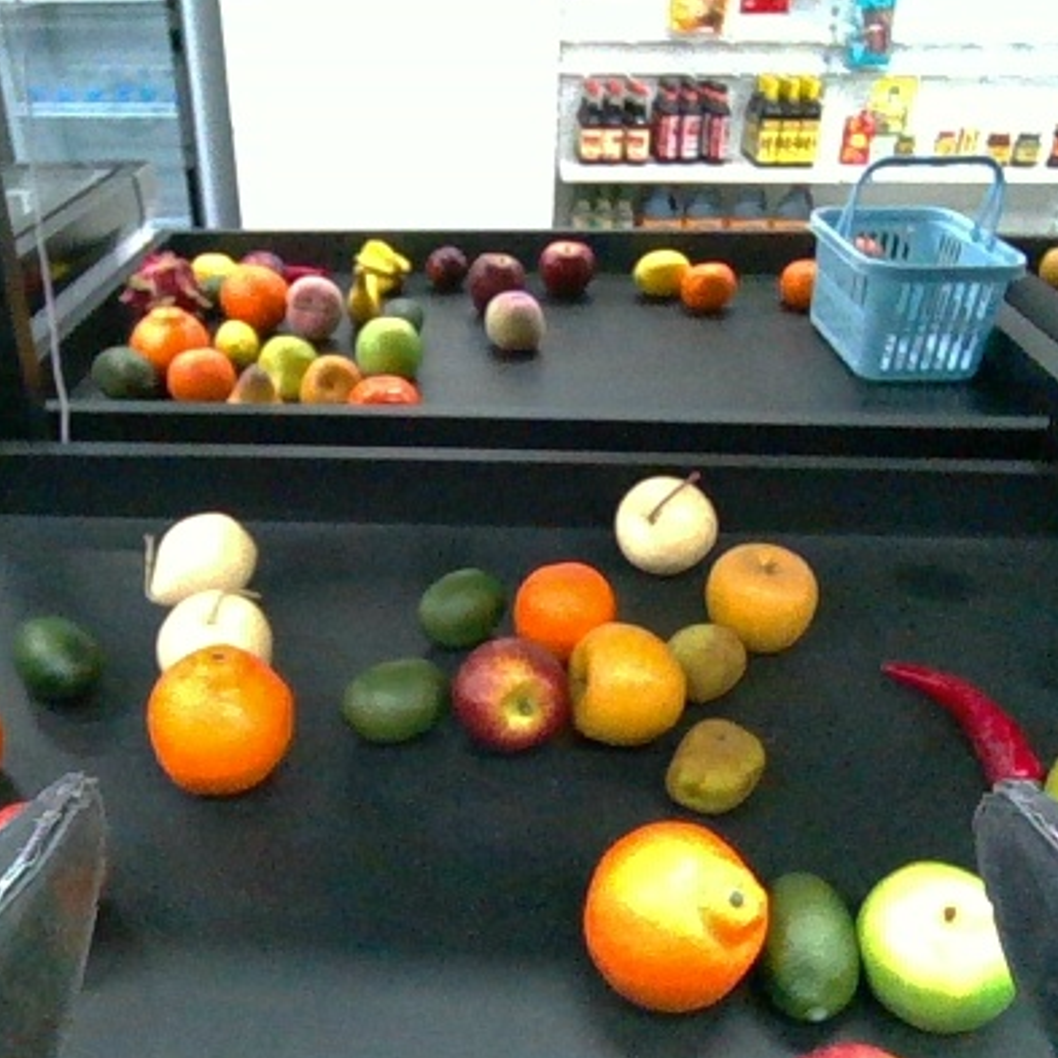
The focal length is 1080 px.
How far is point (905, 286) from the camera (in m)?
1.37
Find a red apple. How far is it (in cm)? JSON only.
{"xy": [510, 690], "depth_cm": 74.3}
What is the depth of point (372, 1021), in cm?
57.9
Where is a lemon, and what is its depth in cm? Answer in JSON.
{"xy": [625, 679], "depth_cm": 74.4}
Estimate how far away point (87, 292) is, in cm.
157.8
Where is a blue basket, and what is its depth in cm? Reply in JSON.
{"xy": [911, 284], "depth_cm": 136.8}
